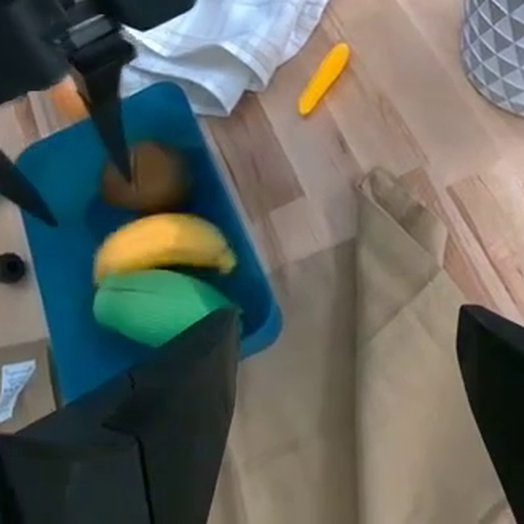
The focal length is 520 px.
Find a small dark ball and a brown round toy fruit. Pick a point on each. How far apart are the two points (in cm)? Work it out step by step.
Small dark ball: at (5, 269), depth ~ 37.3 cm
Brown round toy fruit: at (152, 192), depth ~ 34.6 cm
Difference across the image ~ 12.7 cm
Depth difference = 37.3 - 34.6 = 2.7 cm
Straight-line distance = sqrt(difference across the image**2 + depth difference**2) = sqrt(12.7**2 + 2.7**2) = 13.0 cm
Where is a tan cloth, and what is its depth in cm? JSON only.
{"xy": [353, 451], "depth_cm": 31.3}
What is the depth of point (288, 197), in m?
0.374
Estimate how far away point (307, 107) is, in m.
0.389
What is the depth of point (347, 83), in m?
0.395
